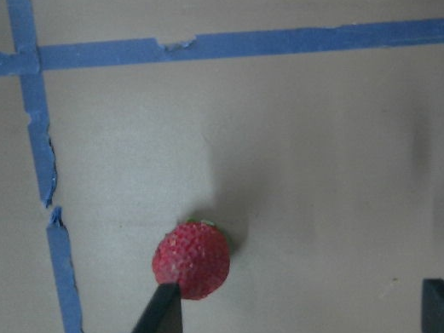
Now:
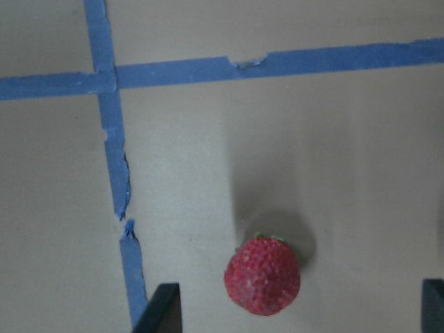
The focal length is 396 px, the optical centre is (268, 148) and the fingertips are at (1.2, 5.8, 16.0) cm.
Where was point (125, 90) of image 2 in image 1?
[49, 72]
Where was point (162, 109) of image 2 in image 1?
[87, 92]
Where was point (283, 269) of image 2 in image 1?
[210, 253]
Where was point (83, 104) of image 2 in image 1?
[4, 86]
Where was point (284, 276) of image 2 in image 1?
[211, 260]
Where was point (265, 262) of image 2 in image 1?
[192, 246]
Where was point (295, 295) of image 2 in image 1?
[223, 278]
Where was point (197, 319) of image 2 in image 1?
[128, 307]
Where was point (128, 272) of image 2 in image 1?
[56, 261]
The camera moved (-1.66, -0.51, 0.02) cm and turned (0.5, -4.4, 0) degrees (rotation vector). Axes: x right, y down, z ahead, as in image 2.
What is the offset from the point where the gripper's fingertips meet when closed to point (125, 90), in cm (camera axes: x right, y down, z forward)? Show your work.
In image 1: (49, 72)
Lens distortion: small
Corrected for the turn = (49, 72) rotated by (-0.5, 4.4, 0) degrees = (87, 78)
Disparity in x = 87 - 125 = -38 px
Pixels from centre = 87 - 268 = -181 px
Depth = (focal length × move right - pixels from centre × move ahead) / disparity = (396 × (-1.66) - (-181) × 0.02) / (-38) = (-657.36 - (-3.62)) / (-38) = -653.74 / (-38) = 17.2 cm
Right of the camera = (x - centre x) × depth / focal length = (125 - 268) × 17.2 / 396 = -6.2 cm
Down from the camera = (y - centre y) × depth / focal length = (90 - 148) × 17.2 / 396 = -2.5 cm
Offset = (right, down, depth) - fingertips = (-6.2, -2.5, 17.2) - (1.2, 5.8, 16.0) = (-7.4, -8.3, 1.2) cm
Would closing now pinch that exact spot? no
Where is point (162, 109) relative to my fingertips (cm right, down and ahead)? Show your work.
In image 1: (87, 92)
Lens distortion: small
Corrected for the turn = (87, 92) rotated by (-0.5, 4.4, 0) degrees = (123, 97)
Disparity in x = 123 - 162 = -39 px
Pixels from centre = 123 - 268 = -145 px
Depth = (focal length × move right - pixels from centre × move ahead) / disparity = (396 × (-1.66) - (-145) × 0.02) / (-39) = (-657.36 - (-2.9)) / (-39) = -654.46 / (-39) = 16.8 cm
Right of the camera = (x - centre x) × depth / focal length = (162 - 268) × 16.8 / 396 = -4.5 cm
Down from the camera = (y - centre y) × depth / focal length = (109 - 148) × 16.8 / 396 = -1.7 cm
Offset = (right, down, depth) - fingertips = (-4.5, -1.7, 16.8) - (1.2, 5.8, 16.0) = (-5.7, -7.5, 0.8) cm
Would closing now pinch that exact spot? no
